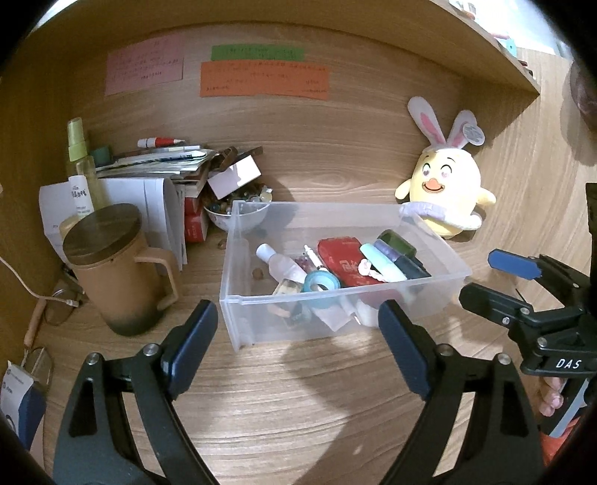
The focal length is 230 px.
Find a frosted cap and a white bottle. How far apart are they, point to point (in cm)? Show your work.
Frosted cap: at (264, 251), depth: about 29.3 cm
White bottle: at (283, 266), depth: about 27.9 cm
Difference across the image: about 3.1 cm
Depth difference = 29.3 - 27.9 = 1.4 cm
Distance = sqrt(difference across the image^2 + depth difference^2) = sqrt(3.1^2 + 1.4^2) = 3.4 cm
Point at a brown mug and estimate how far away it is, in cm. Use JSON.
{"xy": [112, 261], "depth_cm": 14.0}
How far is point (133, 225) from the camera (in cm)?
15.8
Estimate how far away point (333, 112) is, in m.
0.353
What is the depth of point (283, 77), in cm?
30.1
